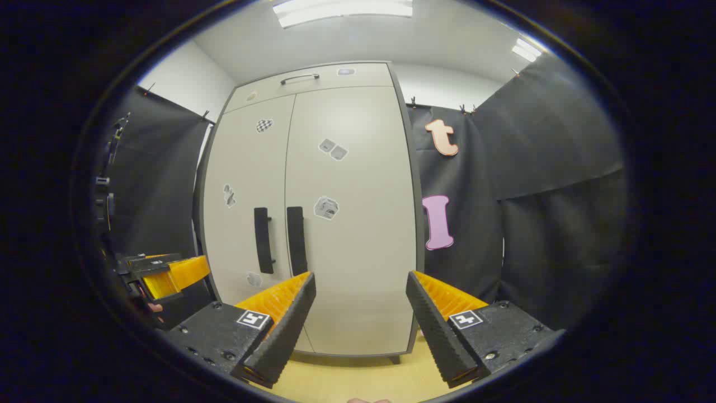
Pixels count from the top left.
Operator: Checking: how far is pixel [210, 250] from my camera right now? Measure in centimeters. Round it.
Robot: 32 cm
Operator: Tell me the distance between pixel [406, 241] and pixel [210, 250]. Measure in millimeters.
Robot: 467 mm
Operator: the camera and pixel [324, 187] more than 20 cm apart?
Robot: yes
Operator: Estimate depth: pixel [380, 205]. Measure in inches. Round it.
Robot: 13 in
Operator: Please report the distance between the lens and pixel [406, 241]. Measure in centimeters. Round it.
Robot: 32 cm
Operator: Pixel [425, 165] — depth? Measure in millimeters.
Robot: 886 mm
